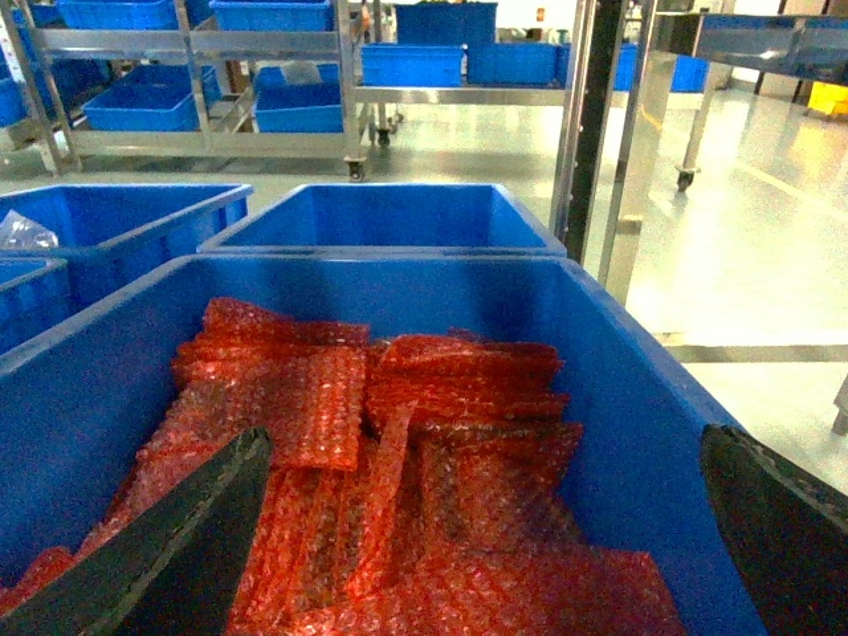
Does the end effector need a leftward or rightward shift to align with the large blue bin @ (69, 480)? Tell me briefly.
The large blue bin @ (69, 480) lies to the gripper's left.

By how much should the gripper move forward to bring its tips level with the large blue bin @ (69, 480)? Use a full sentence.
The forward distance from the fingertips along the gripper's axis to the large blue bin @ (69, 480) is 134 millimeters.

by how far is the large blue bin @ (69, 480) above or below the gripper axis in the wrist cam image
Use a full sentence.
The TCP, moving up or down in the tool frame to center on the large blue bin @ (69, 480), needs to go 150 millimeters down.

